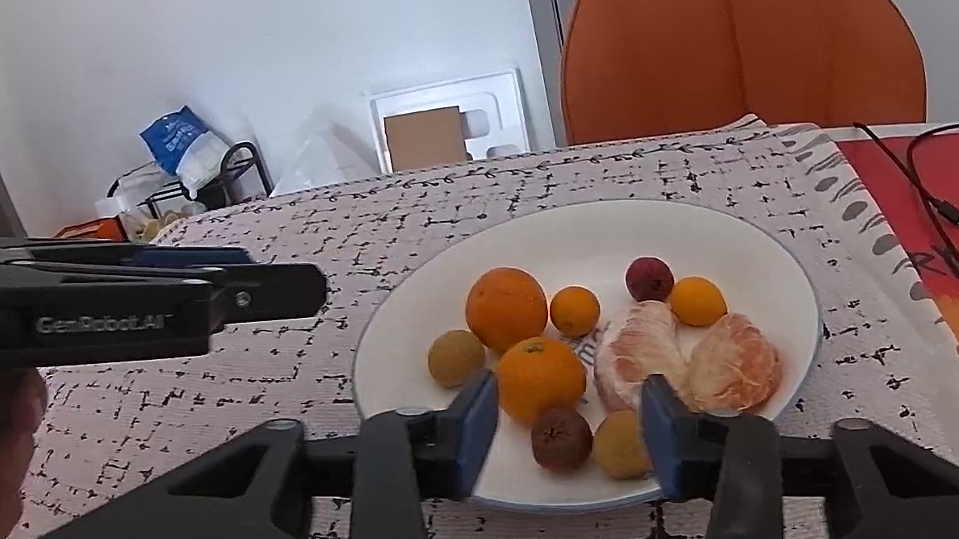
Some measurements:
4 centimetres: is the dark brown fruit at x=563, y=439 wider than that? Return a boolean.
false
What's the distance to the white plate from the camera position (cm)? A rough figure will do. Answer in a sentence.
The range from the camera to the white plate is 25 centimetres.
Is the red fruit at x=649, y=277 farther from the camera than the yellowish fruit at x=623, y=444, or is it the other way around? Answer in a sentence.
Between the red fruit at x=649, y=277 and the yellowish fruit at x=623, y=444, the object deeper in the scene is the red fruit.
